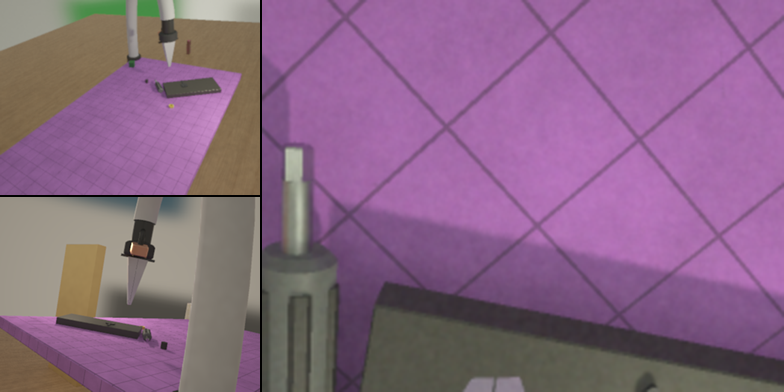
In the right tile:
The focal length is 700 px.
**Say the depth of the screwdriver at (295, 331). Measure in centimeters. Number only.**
20.9

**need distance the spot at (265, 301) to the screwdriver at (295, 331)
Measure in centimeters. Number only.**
1.2

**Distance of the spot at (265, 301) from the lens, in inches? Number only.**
8.2

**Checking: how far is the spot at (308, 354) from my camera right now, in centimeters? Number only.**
21.3

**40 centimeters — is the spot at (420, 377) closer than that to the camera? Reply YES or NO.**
YES

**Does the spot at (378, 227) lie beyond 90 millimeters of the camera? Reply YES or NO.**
YES

